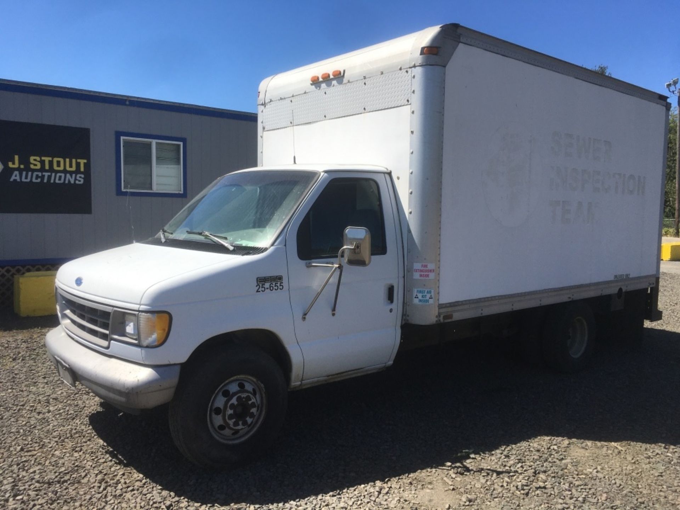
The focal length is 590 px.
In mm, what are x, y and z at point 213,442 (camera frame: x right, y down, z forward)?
(-840, 1245, 3957)

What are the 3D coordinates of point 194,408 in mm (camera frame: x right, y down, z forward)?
(-937, 987, 3824)

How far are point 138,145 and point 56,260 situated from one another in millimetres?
2417

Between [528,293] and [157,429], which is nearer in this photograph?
[157,429]

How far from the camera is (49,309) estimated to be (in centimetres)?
906

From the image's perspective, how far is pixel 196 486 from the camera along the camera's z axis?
153 inches

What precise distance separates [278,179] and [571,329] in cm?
391

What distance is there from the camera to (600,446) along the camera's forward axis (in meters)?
4.69

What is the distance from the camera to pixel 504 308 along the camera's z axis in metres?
5.59

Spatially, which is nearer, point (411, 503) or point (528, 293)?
point (411, 503)

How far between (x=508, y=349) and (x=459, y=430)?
223 centimetres

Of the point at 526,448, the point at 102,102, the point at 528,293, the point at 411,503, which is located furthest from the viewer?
the point at 102,102

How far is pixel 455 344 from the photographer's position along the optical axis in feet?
23.9

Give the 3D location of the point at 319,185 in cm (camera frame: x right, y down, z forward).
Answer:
(-16, -53, 454)

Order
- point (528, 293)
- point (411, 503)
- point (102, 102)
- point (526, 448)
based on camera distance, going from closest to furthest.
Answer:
1. point (411, 503)
2. point (526, 448)
3. point (528, 293)
4. point (102, 102)

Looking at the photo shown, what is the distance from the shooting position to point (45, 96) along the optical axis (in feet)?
31.0

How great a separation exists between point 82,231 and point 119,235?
24.5 inches

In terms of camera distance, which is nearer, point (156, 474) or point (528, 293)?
point (156, 474)

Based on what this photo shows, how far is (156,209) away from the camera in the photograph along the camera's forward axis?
1080cm

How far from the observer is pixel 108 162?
1020 cm

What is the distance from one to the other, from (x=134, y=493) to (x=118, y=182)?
756cm

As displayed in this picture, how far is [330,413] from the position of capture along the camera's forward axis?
5211 mm

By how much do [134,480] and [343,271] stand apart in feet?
6.69
